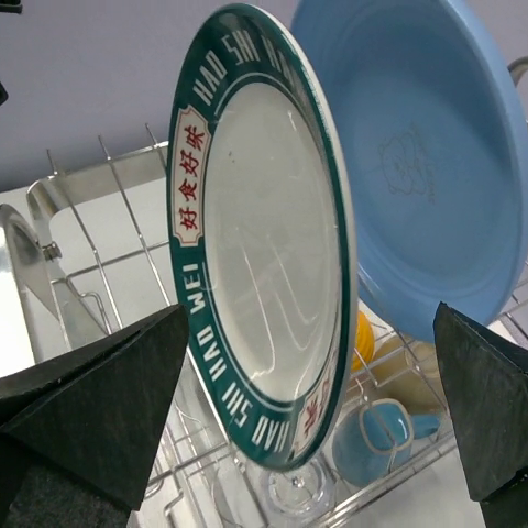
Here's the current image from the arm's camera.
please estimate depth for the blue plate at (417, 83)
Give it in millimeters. 206
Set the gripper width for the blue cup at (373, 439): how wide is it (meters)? 0.063
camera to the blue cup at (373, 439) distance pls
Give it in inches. 15.8
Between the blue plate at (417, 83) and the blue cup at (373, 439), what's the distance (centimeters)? 31.8
